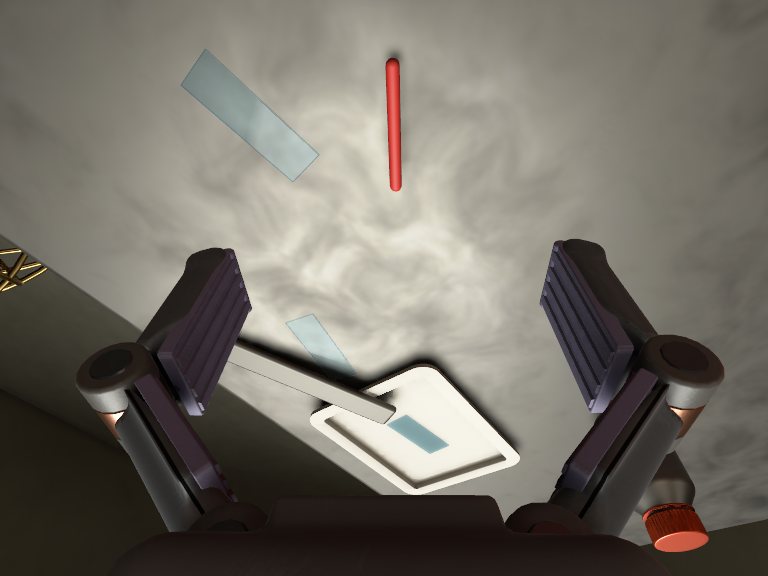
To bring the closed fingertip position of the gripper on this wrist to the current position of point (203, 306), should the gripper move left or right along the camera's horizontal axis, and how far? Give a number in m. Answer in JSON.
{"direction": "left", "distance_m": 0.050}

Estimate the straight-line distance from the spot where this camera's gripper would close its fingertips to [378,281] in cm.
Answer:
20.7

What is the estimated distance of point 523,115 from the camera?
260 millimetres

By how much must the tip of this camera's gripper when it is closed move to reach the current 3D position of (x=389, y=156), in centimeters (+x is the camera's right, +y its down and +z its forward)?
(0.1, -7.9, 13.4)

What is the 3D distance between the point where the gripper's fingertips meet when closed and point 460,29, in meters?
0.172

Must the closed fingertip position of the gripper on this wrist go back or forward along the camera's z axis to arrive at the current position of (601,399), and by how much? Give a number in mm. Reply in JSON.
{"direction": "back", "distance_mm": 33}

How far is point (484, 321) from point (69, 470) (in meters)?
2.028

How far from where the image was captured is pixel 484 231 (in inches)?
12.27

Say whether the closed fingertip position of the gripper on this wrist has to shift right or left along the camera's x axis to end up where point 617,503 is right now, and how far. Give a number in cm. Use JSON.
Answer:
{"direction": "right", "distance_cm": 3.7}

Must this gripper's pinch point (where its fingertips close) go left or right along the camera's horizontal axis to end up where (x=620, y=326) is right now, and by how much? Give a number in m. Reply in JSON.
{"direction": "right", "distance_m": 0.051}

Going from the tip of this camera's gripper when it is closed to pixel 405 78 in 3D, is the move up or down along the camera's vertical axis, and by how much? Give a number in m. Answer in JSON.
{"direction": "up", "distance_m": 0.118}

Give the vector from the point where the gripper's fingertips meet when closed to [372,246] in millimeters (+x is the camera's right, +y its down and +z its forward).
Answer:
(-11, -27, 186)

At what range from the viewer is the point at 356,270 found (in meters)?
0.336

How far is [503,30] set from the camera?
0.764 ft

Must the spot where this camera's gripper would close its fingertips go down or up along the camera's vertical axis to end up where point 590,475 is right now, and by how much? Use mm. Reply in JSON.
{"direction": "down", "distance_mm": 35}

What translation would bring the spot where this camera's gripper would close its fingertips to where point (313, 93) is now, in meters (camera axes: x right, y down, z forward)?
(-0.045, -0.112, 0.119)

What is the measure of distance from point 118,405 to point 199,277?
39 millimetres

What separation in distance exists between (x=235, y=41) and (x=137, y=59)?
0.196 ft

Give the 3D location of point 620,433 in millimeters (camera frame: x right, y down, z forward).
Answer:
(42, 26, 76)

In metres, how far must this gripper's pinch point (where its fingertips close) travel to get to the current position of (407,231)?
0.181
